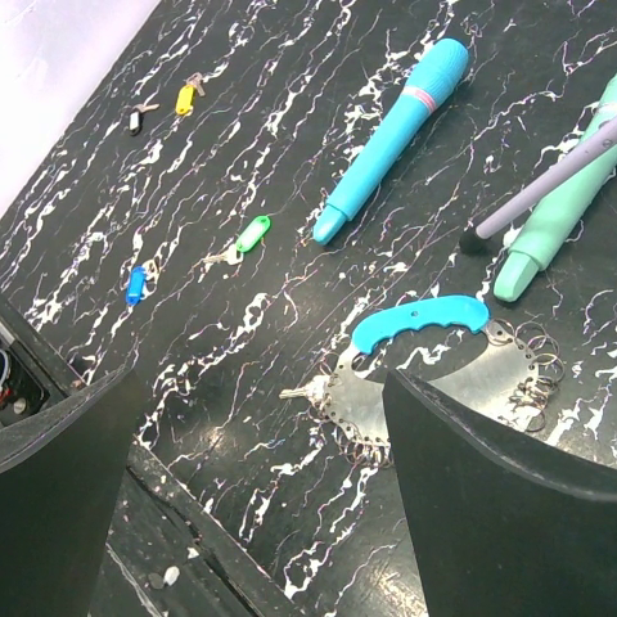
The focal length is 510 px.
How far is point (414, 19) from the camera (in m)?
0.574
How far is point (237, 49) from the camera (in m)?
0.705
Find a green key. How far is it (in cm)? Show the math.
Pixel: (257, 228)
Opposite edges: (238, 250), (268, 216)
Size in the image = √((268 - 238)² + (250 - 216)²) = 45 px
Real size ≈ 5.0 cm
Depth = focal length × real size / size in the image = 510 × 5.0 / 45 = 56.7 cm
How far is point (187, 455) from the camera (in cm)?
49.9
